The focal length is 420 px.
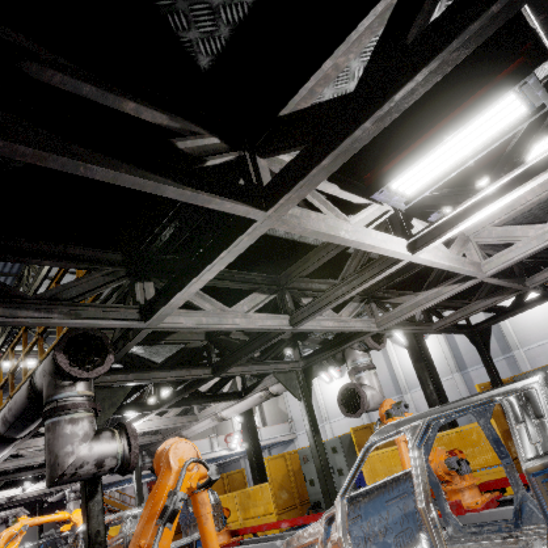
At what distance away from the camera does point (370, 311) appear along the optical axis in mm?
7167

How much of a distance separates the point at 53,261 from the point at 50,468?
7.07 feet

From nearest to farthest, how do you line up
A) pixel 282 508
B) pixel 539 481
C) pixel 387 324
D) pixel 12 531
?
pixel 539 481, pixel 387 324, pixel 12 531, pixel 282 508

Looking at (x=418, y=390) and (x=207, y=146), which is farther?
(x=418, y=390)

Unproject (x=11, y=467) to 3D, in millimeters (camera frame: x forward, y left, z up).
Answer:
(9814, 5757, -4298)

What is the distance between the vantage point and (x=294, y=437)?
35122 mm

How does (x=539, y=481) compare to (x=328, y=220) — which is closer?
(x=539, y=481)

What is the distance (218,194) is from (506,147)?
298 cm

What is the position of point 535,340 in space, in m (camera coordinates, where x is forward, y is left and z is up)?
(22.12, -14.71, -3.71)

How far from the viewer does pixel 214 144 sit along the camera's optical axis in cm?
307

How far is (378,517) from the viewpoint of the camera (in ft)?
14.6

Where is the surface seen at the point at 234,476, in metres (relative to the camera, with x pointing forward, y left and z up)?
(17.41, 1.57, -8.39)

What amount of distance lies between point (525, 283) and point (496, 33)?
17.4 ft

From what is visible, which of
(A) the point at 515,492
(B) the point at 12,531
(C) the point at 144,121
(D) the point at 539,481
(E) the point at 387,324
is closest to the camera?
(D) the point at 539,481

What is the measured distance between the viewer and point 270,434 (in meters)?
33.9

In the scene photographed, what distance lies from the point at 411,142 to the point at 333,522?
12.0ft

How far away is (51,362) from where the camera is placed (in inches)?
187

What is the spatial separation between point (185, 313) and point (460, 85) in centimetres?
349

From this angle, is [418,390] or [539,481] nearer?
[539,481]

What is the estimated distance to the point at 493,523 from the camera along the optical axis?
13.9 ft

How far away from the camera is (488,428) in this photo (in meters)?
4.28

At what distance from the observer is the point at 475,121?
10.9 feet

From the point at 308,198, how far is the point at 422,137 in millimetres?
1141
